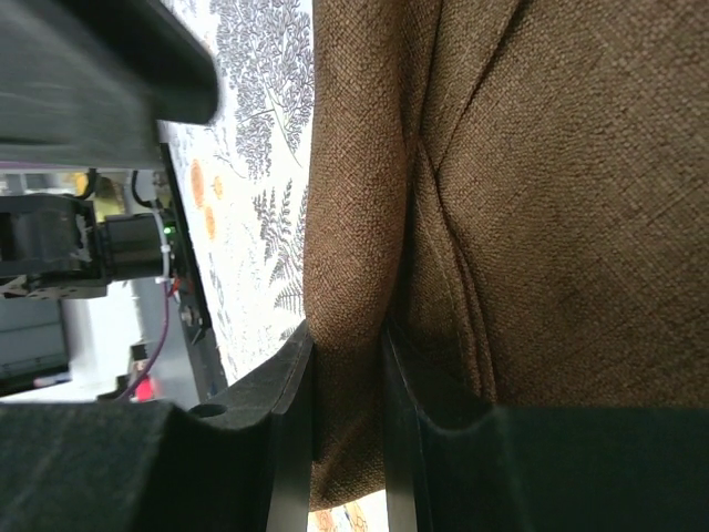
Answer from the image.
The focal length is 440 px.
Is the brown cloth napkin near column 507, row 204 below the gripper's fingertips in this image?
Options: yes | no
no
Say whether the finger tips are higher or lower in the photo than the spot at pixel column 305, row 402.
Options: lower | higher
higher
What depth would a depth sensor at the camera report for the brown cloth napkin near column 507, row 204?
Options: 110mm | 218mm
110mm
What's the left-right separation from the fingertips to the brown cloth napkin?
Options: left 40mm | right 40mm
right 40mm
